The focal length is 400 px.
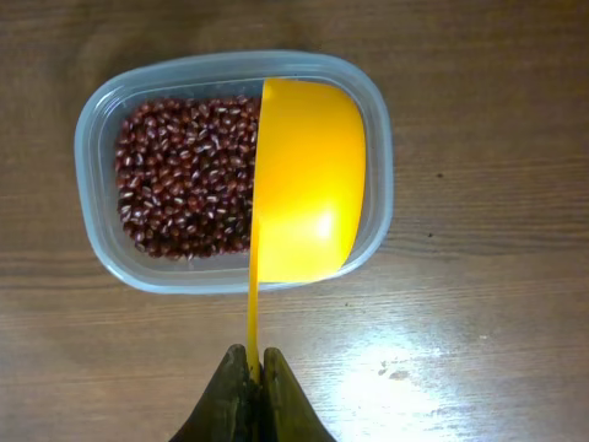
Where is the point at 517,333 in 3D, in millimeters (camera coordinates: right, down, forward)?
(170, 86, 320)

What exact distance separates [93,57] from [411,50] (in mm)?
213

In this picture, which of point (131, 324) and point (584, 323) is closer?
point (131, 324)

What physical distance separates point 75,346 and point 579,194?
15.18 inches

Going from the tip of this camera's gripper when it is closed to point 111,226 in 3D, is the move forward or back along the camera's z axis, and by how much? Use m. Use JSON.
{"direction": "forward", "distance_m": 0.111}

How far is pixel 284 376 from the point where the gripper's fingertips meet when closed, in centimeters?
2.0

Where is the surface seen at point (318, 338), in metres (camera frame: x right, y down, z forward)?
(0.017, 0.087, 0.300)

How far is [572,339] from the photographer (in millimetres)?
326

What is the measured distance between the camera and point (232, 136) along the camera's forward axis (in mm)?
229

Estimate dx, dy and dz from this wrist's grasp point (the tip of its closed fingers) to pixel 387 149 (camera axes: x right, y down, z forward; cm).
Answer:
(5.5, -7.1, 11.3)

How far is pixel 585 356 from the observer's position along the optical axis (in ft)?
1.082

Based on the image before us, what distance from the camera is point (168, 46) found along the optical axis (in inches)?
10.07

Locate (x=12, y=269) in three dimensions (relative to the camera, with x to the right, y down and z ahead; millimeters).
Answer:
(-200, 34, 264)

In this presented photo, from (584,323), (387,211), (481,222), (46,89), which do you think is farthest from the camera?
(584,323)

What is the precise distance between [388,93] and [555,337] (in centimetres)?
22.8

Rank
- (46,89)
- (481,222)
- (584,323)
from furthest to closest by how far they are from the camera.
(584,323)
(481,222)
(46,89)

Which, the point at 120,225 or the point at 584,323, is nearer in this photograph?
the point at 120,225

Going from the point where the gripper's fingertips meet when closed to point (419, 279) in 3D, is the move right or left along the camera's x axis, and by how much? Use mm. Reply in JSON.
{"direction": "right", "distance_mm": 100}

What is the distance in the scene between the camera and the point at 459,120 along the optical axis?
28.8cm

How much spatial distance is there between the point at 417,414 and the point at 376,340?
0.073 metres

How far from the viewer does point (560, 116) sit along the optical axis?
0.296m

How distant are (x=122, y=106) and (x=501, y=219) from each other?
0.267 meters

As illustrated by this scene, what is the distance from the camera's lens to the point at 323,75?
0.200 meters

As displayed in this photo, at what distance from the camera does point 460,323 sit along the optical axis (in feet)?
1.025

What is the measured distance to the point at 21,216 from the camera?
0.852 feet

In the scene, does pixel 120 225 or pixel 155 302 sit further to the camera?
pixel 155 302

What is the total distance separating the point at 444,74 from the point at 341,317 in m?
0.186
